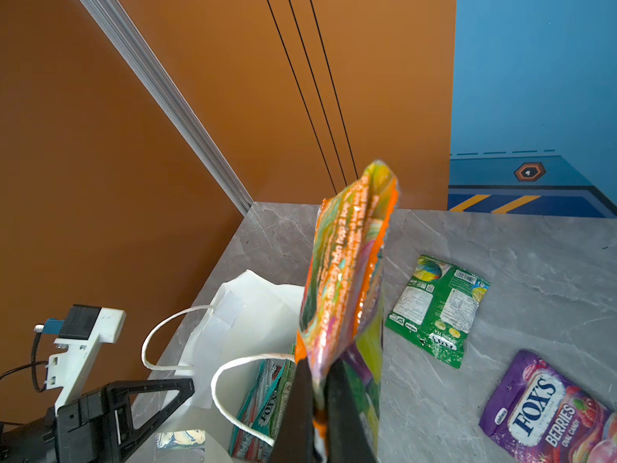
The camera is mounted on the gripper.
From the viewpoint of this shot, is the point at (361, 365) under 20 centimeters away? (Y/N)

Y

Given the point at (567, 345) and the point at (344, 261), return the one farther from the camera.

the point at (567, 345)

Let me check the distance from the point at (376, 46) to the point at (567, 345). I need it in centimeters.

53.1 centimeters

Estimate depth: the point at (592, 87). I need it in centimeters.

33.9 centimeters

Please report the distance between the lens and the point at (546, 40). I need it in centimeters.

32.2 centimeters

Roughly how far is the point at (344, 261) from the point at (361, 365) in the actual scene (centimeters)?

3.8 centimeters

